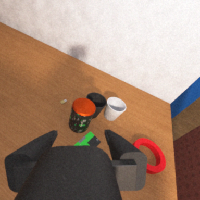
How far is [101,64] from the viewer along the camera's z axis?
0.766 m

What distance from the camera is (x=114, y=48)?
2.239 feet

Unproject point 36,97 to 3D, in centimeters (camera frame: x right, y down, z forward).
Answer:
(-26.3, -1.1, 45.3)

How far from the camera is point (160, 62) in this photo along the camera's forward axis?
641 mm

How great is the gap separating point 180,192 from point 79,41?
98.6 centimetres

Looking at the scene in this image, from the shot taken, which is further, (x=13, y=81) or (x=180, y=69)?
(x=180, y=69)

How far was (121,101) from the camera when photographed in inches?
19.11

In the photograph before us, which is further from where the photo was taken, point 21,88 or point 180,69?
point 180,69

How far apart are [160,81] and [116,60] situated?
27.2 centimetres

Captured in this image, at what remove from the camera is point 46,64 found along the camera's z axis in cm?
63.2

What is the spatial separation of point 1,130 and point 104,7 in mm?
696

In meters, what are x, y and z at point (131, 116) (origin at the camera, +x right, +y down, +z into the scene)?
(0.139, 0.078, 0.546)

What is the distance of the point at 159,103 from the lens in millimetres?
693

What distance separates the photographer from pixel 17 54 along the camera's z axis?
0.617m

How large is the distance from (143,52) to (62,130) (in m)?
0.564

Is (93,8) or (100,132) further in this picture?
(93,8)

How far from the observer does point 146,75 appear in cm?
70.4
